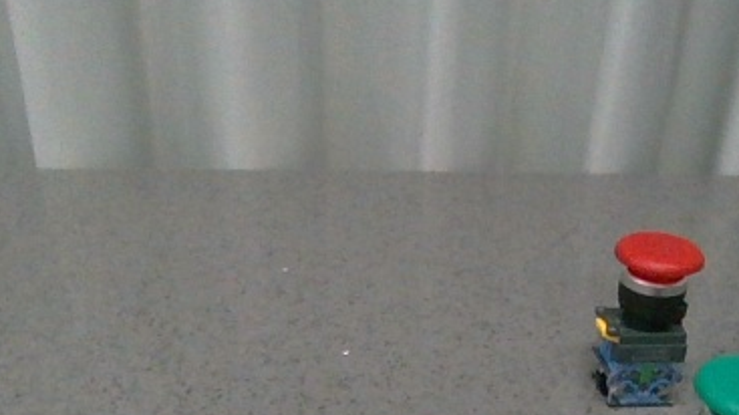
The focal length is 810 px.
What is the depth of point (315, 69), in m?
0.647
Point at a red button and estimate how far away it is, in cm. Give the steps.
Position in the image: (659, 256)
Endpoints: (617, 257), (703, 257)
Size in pixels = 703 - 617 = 86 px
True size ≈ 3.6 cm
Depth = focal length × true size / size in pixels = 810 × 3.6 / 86 = 33.9 cm
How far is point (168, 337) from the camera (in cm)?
43.2
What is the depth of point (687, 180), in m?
0.659
